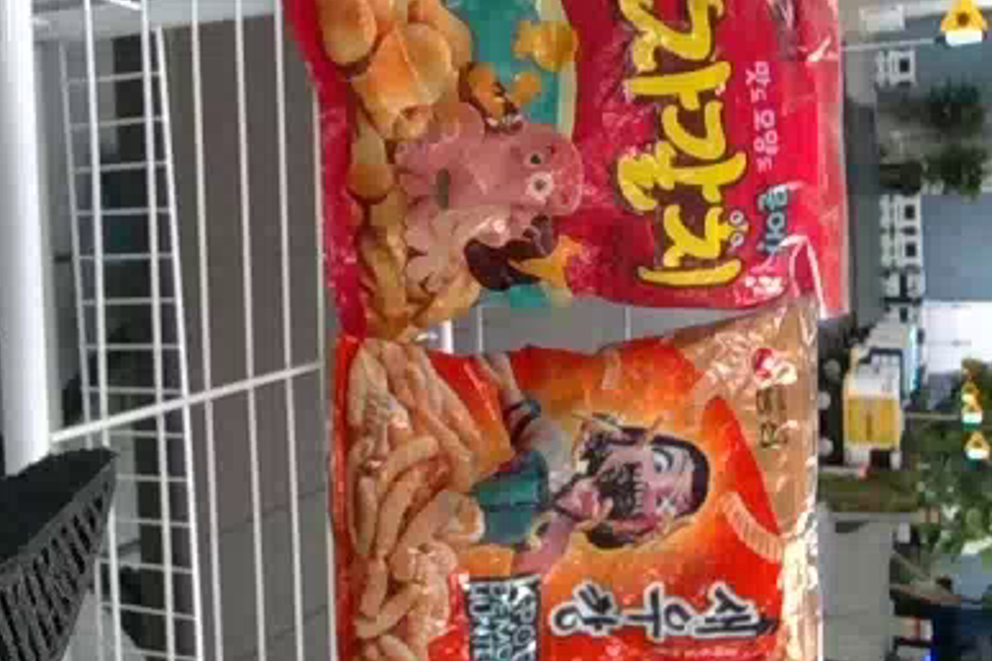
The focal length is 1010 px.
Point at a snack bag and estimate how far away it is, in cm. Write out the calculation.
Location: (557, 513)
Endpoints: (335, 530), (812, 491)
Size in the image = sqrt((812 - 335)**2 + (530 - 491)**2) = 479 px
Real size ~ 20.1 cm
Distance = focal length * real size / size in the image = 1010 * 20.1 / 479 = 42.4 cm
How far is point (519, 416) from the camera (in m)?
0.415
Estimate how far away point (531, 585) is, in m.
0.415
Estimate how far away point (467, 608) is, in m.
0.412
